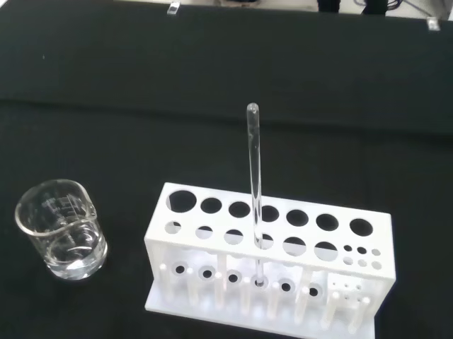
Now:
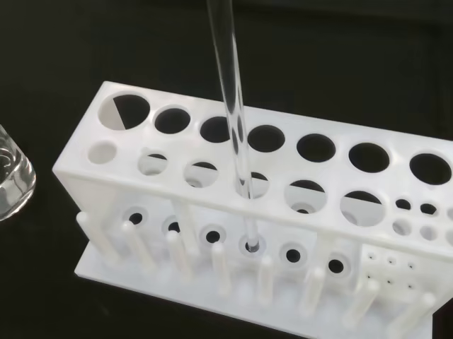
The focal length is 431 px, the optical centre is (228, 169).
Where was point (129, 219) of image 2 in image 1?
[176, 270]
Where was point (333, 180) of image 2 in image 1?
[308, 236]
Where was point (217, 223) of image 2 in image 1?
[235, 269]
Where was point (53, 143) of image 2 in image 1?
[114, 221]
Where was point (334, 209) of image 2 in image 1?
[311, 252]
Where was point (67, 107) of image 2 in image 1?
[120, 195]
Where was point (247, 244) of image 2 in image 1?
[256, 281]
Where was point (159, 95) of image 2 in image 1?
[201, 190]
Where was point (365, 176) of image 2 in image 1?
[326, 233]
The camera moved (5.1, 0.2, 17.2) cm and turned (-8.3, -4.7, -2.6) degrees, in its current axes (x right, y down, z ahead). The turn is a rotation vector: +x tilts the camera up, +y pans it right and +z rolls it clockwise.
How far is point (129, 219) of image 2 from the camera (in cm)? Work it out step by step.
In image 1: (176, 270)
Lens distortion: small
Corrected for the turn = (176, 270) rotated by (8.3, 4.7, 2.6) degrees = (209, 204)
Shift in x = 209 - 129 = 80 px
Pixels from centre = 209 - 228 = -19 px
Depth = (focal length * move right - pixels from centre * move ahead) / shift = (431 * 5.1 - (-19) * 17.2) / 80 = (2198.1 - (-326.8)) / 80 = 2524.9 / 80 = 31.6 cm
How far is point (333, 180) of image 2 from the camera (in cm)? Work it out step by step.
In image 1: (308, 236)
Lens distortion: small
Corrected for the turn = (308, 236) rotated by (8.3, 4.7, 2.6) degrees = (342, 178)
Shift in x = 342 - 333 = 9 px, too small to triangulate
Depth: about 22.5 cm
